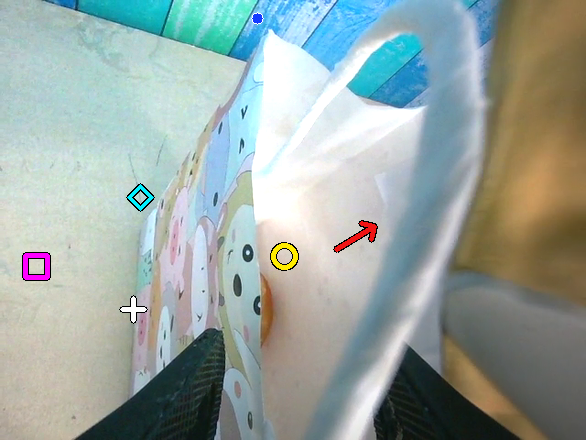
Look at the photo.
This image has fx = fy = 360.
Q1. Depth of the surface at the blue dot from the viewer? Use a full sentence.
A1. The surface at the blue dot sits 46.9 centimeters from the camera.

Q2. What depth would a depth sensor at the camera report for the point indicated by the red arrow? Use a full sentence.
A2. Seen from the camera, the point indicated by the red arrow lies at a depth of 23.8 centimeters.

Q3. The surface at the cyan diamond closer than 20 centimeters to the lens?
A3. No

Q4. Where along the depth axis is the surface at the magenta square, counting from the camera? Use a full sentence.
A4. Looking through the camera, the surface at the magenta square is about 29.8 centimeters away.

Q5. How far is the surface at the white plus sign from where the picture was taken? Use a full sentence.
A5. Relative to the camera, the surface at the white plus sign sits at a depth of 32.8 centimeters.

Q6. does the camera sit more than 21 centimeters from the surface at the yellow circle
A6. Yes

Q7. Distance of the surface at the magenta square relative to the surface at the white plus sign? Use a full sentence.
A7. The distance from the surface at the white plus sign to the surface at the magenta square is 8.6 centimeters.

